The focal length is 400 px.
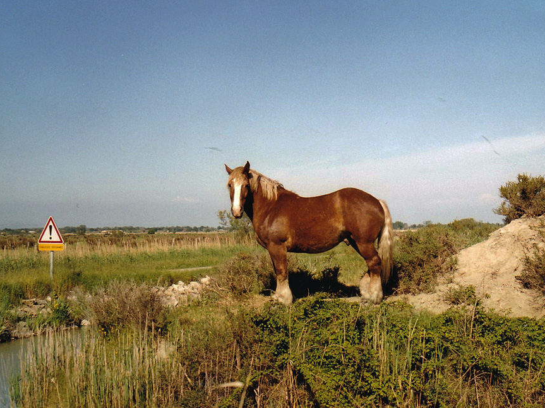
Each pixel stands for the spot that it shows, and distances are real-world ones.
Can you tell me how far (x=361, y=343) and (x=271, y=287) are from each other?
15.1 ft

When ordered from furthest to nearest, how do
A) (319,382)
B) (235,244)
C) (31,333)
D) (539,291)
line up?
(235,244), (31,333), (539,291), (319,382)

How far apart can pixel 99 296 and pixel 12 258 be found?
10.7 meters

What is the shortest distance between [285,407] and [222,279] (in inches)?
229

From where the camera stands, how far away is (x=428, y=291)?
332 inches

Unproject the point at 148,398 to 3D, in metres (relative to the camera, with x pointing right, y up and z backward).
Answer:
(-1.45, -2.29, -4.68)

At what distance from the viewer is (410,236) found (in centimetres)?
999

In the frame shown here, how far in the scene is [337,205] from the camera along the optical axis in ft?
24.8

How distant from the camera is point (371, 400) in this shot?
156 inches

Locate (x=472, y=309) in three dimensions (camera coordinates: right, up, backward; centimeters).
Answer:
(292, -155, -588)

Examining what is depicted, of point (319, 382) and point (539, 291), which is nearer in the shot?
point (319, 382)

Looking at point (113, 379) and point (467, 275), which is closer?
point (113, 379)

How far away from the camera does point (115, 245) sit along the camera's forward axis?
2465 centimetres

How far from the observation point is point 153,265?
18624mm

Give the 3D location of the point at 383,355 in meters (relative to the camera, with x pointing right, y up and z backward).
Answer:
(1.25, -1.71, -4.52)

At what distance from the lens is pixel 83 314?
10838 millimetres

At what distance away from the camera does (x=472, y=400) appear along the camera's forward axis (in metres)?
4.17

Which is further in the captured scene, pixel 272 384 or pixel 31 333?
pixel 31 333

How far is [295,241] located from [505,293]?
3948mm

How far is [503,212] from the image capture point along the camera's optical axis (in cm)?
961

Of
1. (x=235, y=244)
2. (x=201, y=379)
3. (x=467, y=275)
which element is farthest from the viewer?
(x=235, y=244)

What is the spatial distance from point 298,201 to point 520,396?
469 centimetres

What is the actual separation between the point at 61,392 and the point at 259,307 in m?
3.72
